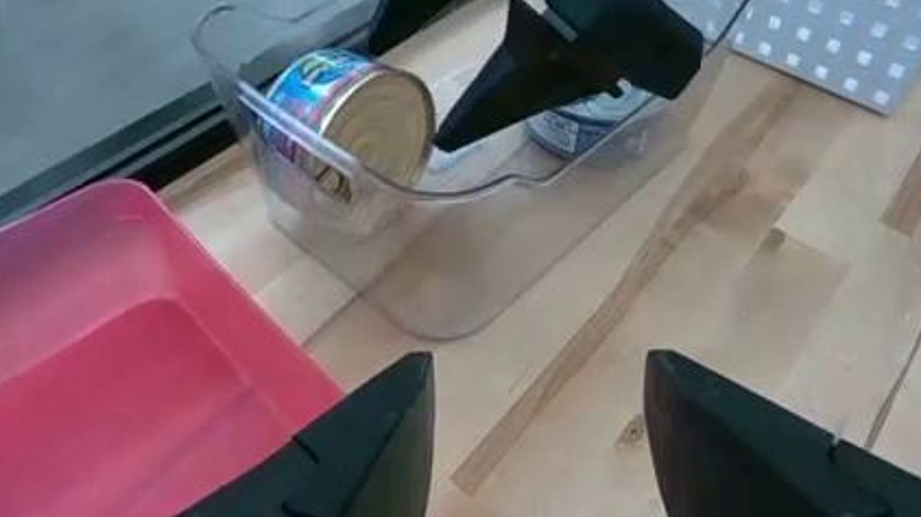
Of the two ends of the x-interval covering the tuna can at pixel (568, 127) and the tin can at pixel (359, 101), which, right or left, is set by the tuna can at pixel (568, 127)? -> Right
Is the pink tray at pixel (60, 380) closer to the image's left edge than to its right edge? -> Yes
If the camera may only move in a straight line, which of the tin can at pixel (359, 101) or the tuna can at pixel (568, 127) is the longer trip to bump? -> The tuna can
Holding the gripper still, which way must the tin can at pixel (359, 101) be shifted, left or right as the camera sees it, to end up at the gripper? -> Right
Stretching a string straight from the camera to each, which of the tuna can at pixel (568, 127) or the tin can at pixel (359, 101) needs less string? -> The tin can
